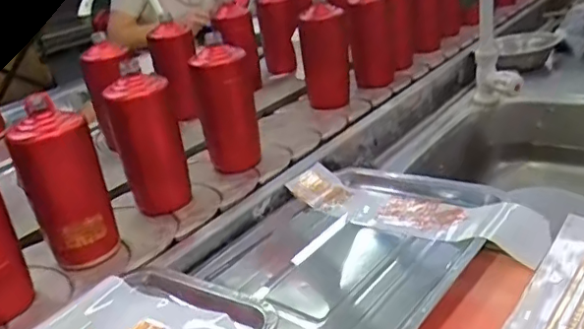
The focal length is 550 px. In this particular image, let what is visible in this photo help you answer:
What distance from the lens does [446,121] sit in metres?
0.994

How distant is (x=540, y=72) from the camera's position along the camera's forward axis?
110.5 cm

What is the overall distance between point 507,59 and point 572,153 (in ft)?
0.659

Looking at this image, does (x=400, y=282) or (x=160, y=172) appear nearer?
(x=400, y=282)

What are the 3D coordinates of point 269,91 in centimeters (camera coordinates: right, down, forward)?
(-4.8, -15.9, 119.8)

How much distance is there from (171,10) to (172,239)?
1.143 meters

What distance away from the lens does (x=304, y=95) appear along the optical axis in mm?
1023

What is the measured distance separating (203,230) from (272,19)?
66.0 cm

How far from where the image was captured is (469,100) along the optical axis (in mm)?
937

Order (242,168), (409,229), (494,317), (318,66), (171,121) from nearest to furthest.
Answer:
(494,317)
(409,229)
(171,121)
(242,168)
(318,66)

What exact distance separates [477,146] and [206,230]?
0.591 meters

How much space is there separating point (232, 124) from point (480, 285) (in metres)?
0.412

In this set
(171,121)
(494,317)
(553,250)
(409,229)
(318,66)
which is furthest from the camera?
(318,66)

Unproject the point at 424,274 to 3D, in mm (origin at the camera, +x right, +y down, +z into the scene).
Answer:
(145, 120, 607)

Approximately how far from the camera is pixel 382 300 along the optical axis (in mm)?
638

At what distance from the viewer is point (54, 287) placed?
604 mm

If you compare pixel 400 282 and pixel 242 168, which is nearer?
pixel 400 282

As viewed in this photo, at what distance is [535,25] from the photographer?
1.324 meters

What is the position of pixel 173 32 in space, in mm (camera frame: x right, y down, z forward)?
(-209, -234, 977)

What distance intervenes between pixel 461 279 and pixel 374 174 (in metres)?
0.241

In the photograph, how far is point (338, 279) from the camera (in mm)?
673

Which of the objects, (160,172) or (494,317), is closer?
(494,317)

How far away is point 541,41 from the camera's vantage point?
3.618 ft
